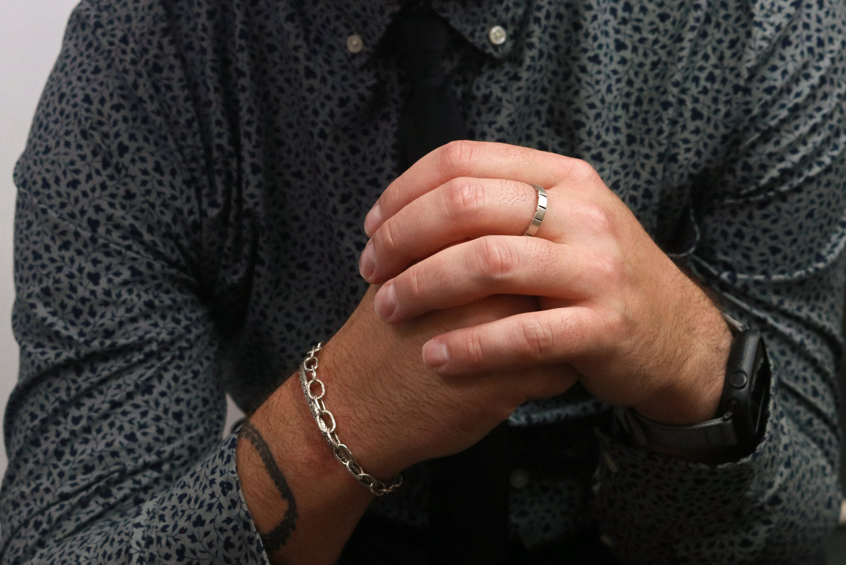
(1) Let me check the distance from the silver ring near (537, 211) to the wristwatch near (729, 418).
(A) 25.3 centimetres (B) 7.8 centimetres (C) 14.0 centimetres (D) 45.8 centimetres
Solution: C
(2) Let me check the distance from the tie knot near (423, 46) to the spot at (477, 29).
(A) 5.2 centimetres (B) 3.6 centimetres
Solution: B
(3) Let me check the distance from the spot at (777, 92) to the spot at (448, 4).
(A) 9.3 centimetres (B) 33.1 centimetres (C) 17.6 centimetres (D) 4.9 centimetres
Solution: C
